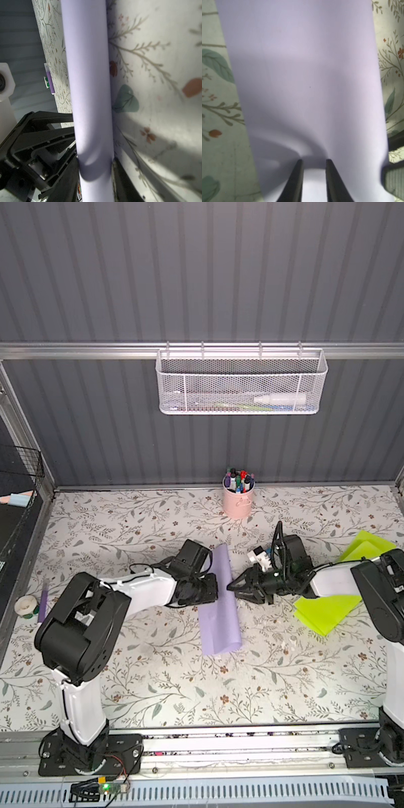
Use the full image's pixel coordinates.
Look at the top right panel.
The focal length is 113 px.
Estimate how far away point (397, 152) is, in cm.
15.5
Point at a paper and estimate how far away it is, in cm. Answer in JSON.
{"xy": [309, 78], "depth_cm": 8.8}
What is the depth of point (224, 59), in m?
0.072
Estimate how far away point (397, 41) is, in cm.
13.8
